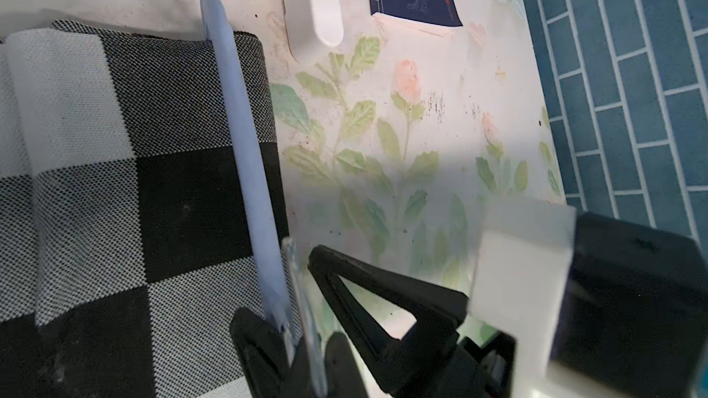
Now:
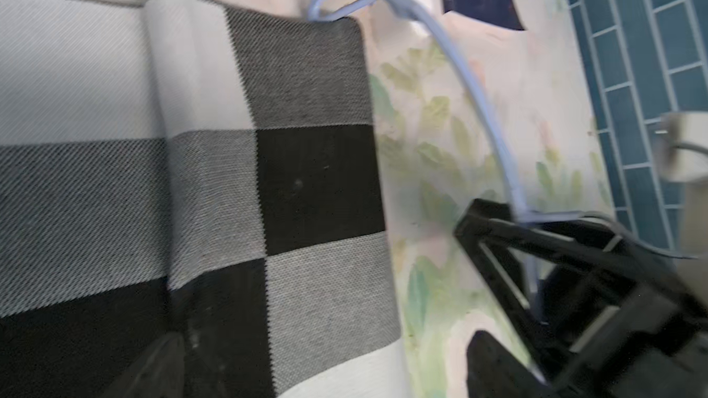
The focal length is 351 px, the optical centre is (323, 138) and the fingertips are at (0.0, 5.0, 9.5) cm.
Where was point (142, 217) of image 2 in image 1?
[12, 255]
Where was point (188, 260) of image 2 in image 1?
[55, 296]
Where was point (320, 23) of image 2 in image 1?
[212, 41]
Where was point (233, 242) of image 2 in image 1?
[109, 273]
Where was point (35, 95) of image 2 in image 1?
out of view
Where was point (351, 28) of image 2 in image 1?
[247, 43]
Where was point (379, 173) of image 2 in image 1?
[284, 188]
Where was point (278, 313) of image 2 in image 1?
[163, 337]
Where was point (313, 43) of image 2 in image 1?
[202, 63]
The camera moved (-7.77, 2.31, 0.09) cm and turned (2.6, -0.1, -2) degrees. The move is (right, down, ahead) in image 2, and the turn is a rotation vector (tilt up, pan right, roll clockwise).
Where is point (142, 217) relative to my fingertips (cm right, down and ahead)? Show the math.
In image 1: (12, 255)
Lens distortion: small
Corrected for the turn = (12, 255) rotated by (-2.6, 0.1, 2) degrees = (4, 262)
Parallax in x = 4 - 142 = -138 px
Pixels from centre = 4 - 323 = -319 px
Depth = (focal length * move right - pixels from centre * move ahead) / parallax = (351 * (-7.77) - (-319) * 0.09) / (-138) = (-2727.27 - (-28.71)) / (-138) = -2698.56 / (-138) = 19.6 cm
Right of the camera: about -10.1 cm
Down from the camera: about 4.1 cm
From the fingertips = (right, down, depth) - fingertips = (-10.1, 4.1, 19.6) - (0.0, 5.0, 9.5) = (-10.1, -0.9, 10.1) cm
Between the fingers? no
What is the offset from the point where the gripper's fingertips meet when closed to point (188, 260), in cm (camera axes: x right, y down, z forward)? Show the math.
In image 1: (55, 296)
Lens distortion: small
Corrected for the turn = (55, 296) rotated by (-2.6, 0.1, 2) degrees = (45, 306)
Parallax in x = 45 - 188 = -143 px
Pixels from centre = 45 - 323 = -278 px
Depth = (focal length * move right - pixels from centre * move ahead) / parallax = (351 * (-7.77) - (-278) * 0.09) / (-143) = (-2727.27 - (-25.02)) / (-143) = -2702.25 / (-143) = 18.9 cm
Right of the camera: about -7.3 cm
Down from the camera: about 6.1 cm
From the fingertips = (right, down, depth) - fingertips = (-7.3, 6.1, 18.9) - (0.0, 5.0, 9.5) = (-7.3, 1.1, 9.4) cm
Between the fingers? no
